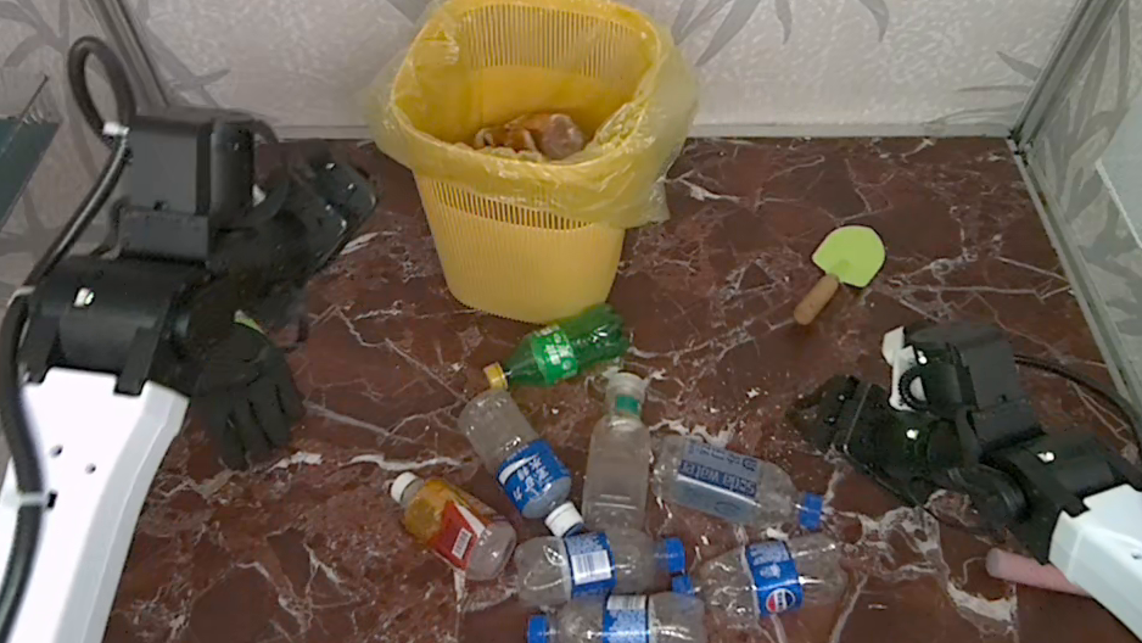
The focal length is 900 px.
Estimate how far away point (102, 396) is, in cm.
42.5
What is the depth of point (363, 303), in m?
1.067
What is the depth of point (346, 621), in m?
0.833
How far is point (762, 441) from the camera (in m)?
0.955
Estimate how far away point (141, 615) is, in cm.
83.9
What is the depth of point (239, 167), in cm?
51.7
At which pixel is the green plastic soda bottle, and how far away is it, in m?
(598, 336), 0.976 m
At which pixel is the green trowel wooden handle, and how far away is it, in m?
(855, 255), 1.107 m
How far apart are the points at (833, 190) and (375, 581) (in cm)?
73.7
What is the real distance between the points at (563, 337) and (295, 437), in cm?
30.4
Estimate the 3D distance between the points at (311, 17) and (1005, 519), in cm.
93.7
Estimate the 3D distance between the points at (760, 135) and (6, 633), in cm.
105.3
